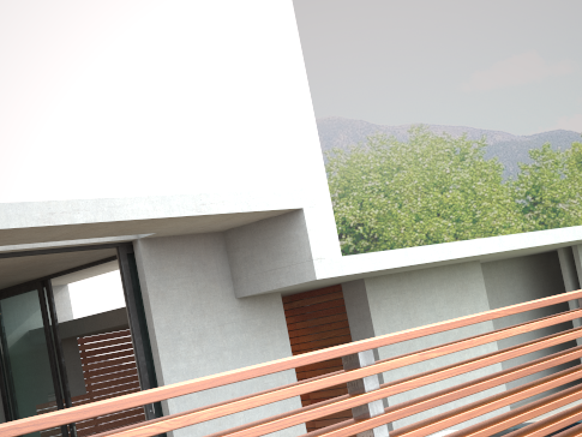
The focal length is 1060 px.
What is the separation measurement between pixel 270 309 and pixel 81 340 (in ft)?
17.4

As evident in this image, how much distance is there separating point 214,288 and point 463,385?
10.2 m

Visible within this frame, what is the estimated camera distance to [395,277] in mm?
16906

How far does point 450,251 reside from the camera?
15.6 m

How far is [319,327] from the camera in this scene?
56.9 ft

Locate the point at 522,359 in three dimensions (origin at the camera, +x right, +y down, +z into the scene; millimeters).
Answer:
(4836, 2956, 21823)

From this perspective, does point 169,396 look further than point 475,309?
No

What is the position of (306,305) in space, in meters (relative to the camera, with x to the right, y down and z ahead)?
(0.27, 1.44, 17.56)

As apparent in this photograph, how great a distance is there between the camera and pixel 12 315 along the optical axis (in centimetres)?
1675

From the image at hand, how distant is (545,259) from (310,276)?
1132 centimetres

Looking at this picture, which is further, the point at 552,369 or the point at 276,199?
the point at 552,369

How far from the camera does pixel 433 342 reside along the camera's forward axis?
17.3 m

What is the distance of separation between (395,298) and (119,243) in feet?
17.0

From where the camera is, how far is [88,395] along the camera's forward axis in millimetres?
18657

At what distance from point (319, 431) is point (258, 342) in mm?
11046

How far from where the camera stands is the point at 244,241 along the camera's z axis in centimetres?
1417

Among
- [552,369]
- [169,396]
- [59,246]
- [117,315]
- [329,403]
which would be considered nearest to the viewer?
[169,396]

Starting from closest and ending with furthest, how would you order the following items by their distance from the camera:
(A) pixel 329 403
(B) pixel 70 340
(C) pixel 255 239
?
(A) pixel 329 403 < (C) pixel 255 239 < (B) pixel 70 340

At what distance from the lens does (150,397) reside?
9.56 ft

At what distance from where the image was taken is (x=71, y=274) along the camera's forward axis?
653 inches

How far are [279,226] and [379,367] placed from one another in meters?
10.1

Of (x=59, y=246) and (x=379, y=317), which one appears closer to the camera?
(x=59, y=246)

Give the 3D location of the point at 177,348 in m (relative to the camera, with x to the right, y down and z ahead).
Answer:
(-1.41, 1.63, 13.45)
